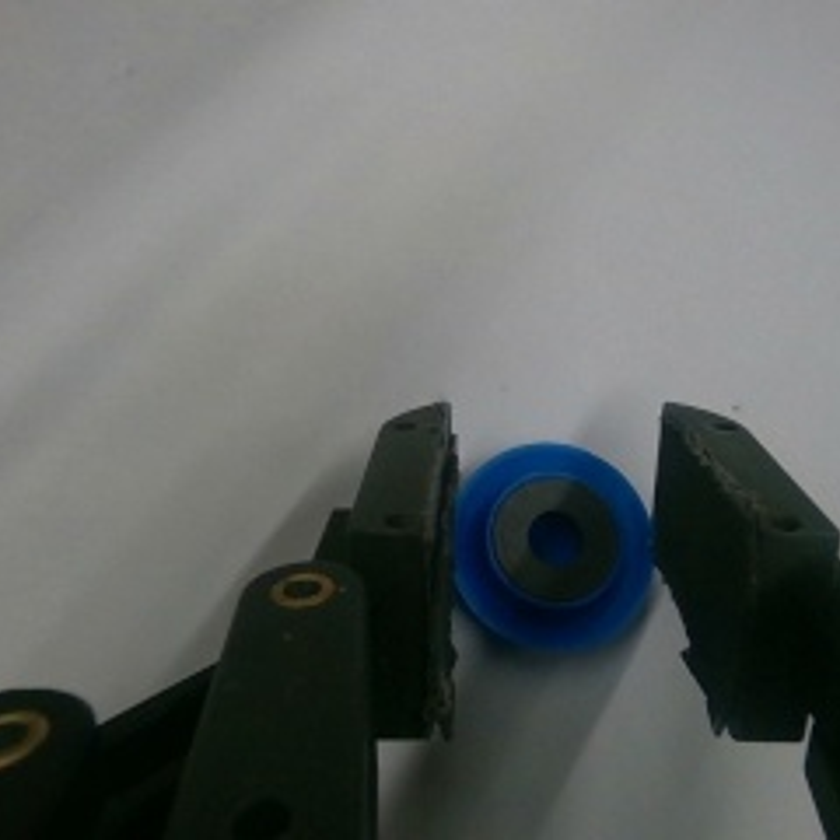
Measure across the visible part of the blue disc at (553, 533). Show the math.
Actual size ≈ 2.4 cm
Opposite edges: (553, 446), (553, 649)
Apparent size = 649 - 446 = 203 px
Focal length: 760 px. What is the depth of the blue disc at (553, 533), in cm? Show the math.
Distance = focal length × actual size / apparent size = 760 × 2.4 / 203 = 9.0 cm
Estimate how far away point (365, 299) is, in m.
0.130
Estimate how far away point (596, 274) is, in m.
0.138
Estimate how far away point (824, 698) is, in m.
0.070
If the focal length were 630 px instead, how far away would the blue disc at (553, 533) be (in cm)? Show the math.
Distance = focal length × actual size / apparent size = 630 × 2.4 / 203 = 7.4 cm
